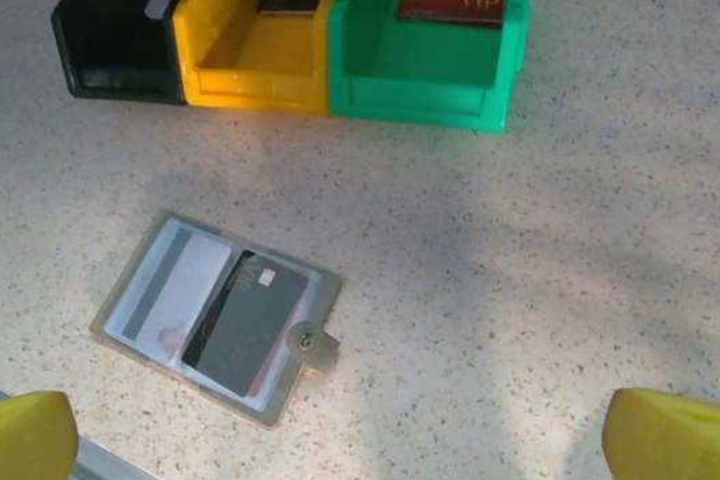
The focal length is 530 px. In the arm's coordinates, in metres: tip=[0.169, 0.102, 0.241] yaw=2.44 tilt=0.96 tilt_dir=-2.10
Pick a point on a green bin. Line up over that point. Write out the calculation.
Green bin: at (417, 93)
Where the gripper would land: (437, 468)
Error right in the image ≈ 0.012 m, after correcting for the viewing angle (in raw pixels, the point is left of the landing spot)
Error up in the image ≈ 0.223 m
Image right, in the arm's axes = (cos(yaw), sin(yaw)) = (cos(2.44), sin(2.44)) = (-0.764, 0.645)
Image up, in the arm's axes = (-sin(yaw), cos(yaw)) = (-0.645, -0.764)
Move = error right × image right + error up × image up = 0.012 × (-0.764, 0.645) + 0.223 × (-0.645, -0.764) = (-0.153, -0.163) m
Target = tip + move = (0.169, 0.102) + (-0.153, -0.163) = (0.016, -0.061) m
Length of the move = √((-0.153)² + (-0.163)²) = 0.224 m
Lined up to begin with (within 0.02 m)? 0.224 ≥ 0.02, so no
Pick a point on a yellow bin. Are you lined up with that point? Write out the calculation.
Yellow bin: at (247, 78)
Where the gripper would land: (437, 468)
Error right in the image ≈ -0.109 m
Error up in the image ≈ 0.260 m
Image right, in the arm's axes = (cos(yaw), sin(yaw)) = (cos(2.44), sin(2.44)) = (-0.764, 0.645)
Image up, in the arm's axes = (-sin(yaw), cos(yaw)) = (-0.645, -0.764)
Move = error right × image right + error up × image up = -0.109 × (-0.764, 0.645) + 0.260 × (-0.645, -0.764) = (-0.084, -0.269) m
Target = tip + move = (0.169, 0.102) + (-0.084, -0.269) = (0.085, -0.167) m
Length of the move = √((-0.084)² + (-0.269)²) = 0.282 m
Lined up (within 0.02 m)? 0.282 ≥ 0.02, so no
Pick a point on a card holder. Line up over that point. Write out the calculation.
Card holder: at (165, 297)
Where the gripper would land: (437, 468)
Error right in the image ≈ -0.177 m
Error up in the image ≈ 0.112 m
Image right, in the arm's axes = (cos(yaw), sin(yaw)) = (cos(2.44), sin(2.44)) = (-0.764, 0.645)
Image up, in the arm's axes = (-sin(yaw), cos(yaw)) = (-0.645, -0.764)
Move = error right × image right + error up × image up = -0.177 × (-0.764, 0.645) + 0.112 × (-0.645, -0.764) = (0.063, -0.200) m
Target = tip + move = (0.169, 0.102) + (0.063, -0.200) = (0.232, -0.098) m
Length of the move = √(0.063² + (-0.200)²) = 0.210 m
Lined up to begin with (within 0.02 m)? 0.210 ≥ 0.02, so no
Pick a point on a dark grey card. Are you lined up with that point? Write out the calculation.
Dark grey card: at (249, 321)
Where the gripper would land: (437, 468)
Error right in the image ≈ -0.112 m
Error up in the image ≈ 0.089 m
Image right, in the arm's axes = (cos(yaw), sin(yaw)) = (cos(2.44), sin(2.44)) = (-0.764, 0.645)
Image up, in the arm's axes = (-sin(yaw), cos(yaw)) = (-0.645, -0.764)
Move = error right × image right + error up × image up = -0.112 × (-0.764, 0.645) + 0.089 × (-0.645, -0.764) = (0.028, -0.140) m
Target = tip + move = (0.169, 0.102) + (0.028, -0.140) = (0.197, -0.038) m
Length of the move = √(0.028² + (-0.140)²) = 0.143 m
Lined up (within 0.02 m)? 0.143 ≥ 0.02, so no
